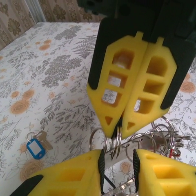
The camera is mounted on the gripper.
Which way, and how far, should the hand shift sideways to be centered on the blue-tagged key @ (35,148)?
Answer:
15.3 cm to the left.
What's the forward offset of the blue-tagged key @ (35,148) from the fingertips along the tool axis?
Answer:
15.7 cm.
